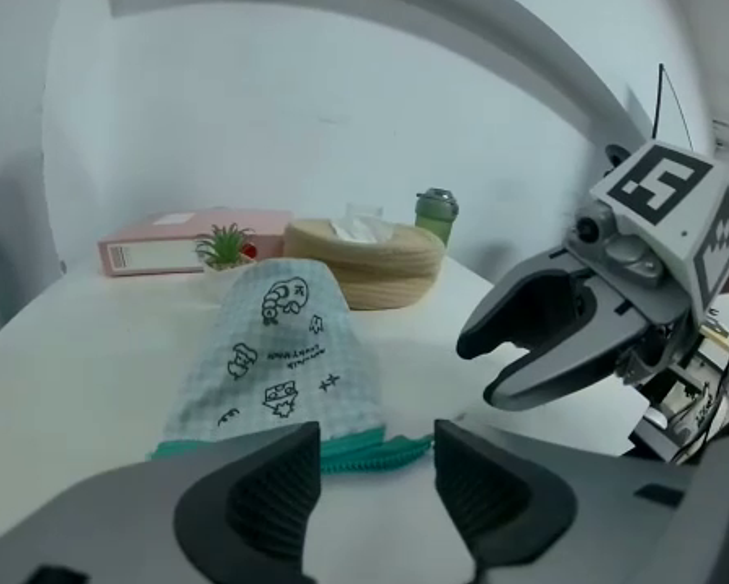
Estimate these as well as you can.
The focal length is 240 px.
* **more distant: the point at (386,290) or the point at (334,493):** The point at (386,290)
* **distance camera to the point at (392,324):** 286 mm
* **nearer of the point at (326,467) and the point at (414,220):** The point at (326,467)
* **the point at (573,358) depth:** 101 mm
* **the point at (293,344) z-depth:** 193 mm
* **est. distance the point at (334,493) to the point at (573,358):** 150 mm
